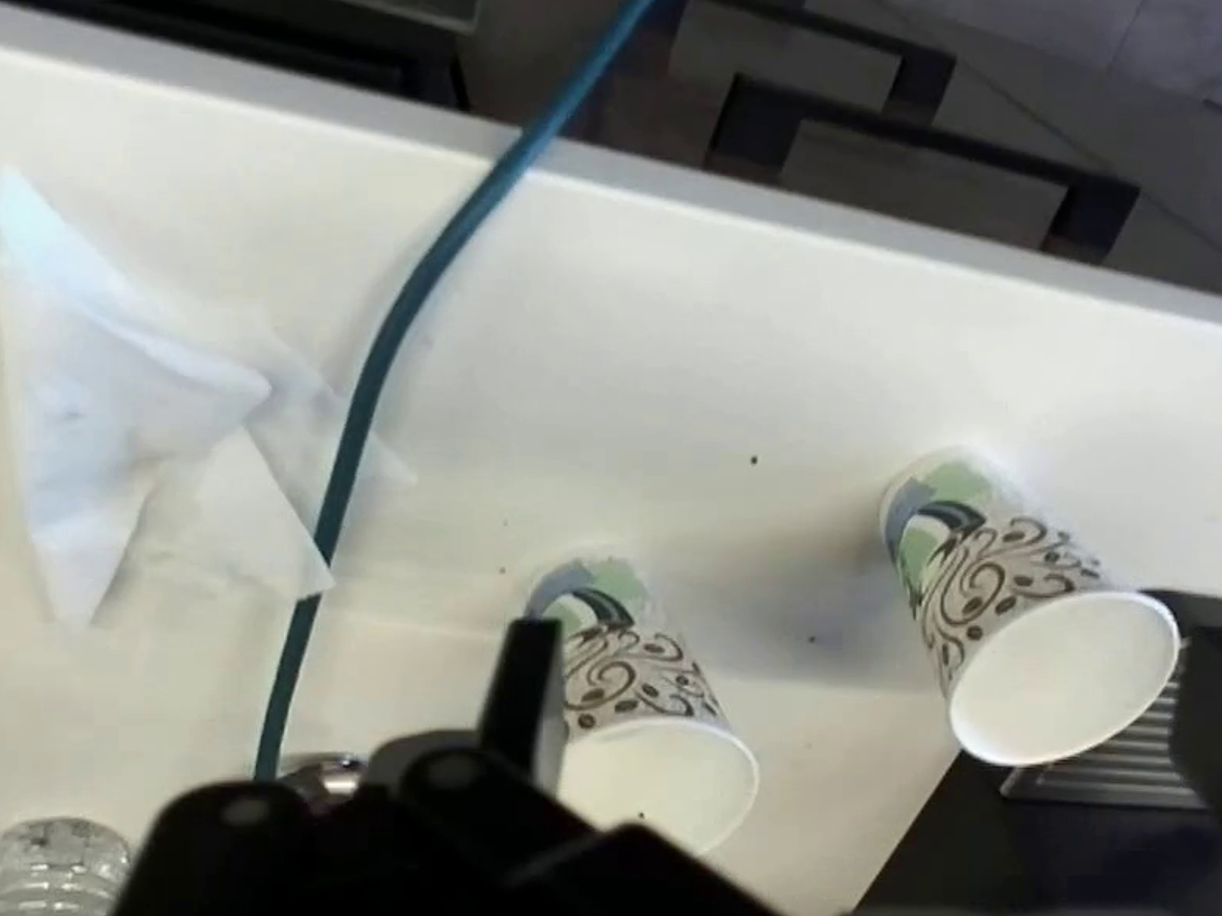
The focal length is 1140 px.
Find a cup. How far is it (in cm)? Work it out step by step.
Pixel: (1049, 642)
Endpoints: (882, 528), (1125, 727)
Span in the image = √((1125 - 882)² + (727 - 528)²) = 314 px
True span ≈ 12.4 cm
Distance = focal length × true span / span in the image = 1140 × 12.4 / 314 = 45.0 cm
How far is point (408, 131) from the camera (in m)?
0.371
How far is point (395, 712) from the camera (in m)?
0.514
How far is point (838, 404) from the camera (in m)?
0.456
